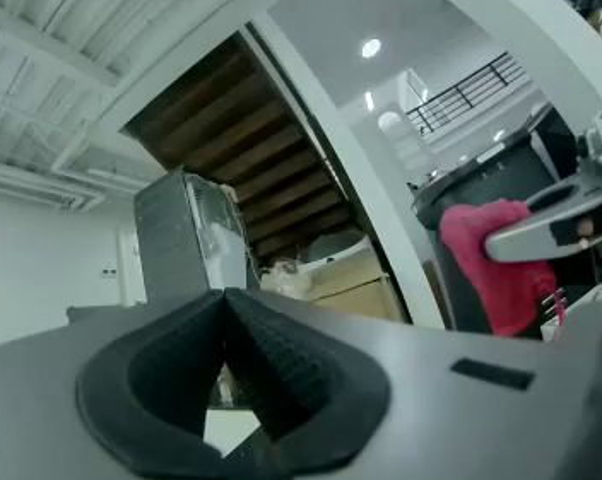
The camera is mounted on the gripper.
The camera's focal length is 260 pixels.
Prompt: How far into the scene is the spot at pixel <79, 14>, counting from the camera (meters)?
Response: 0.76 meters

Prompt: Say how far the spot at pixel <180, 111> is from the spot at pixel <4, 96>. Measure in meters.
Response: 1.46 meters

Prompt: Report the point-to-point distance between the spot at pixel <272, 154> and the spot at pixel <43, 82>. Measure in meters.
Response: 1.95 meters

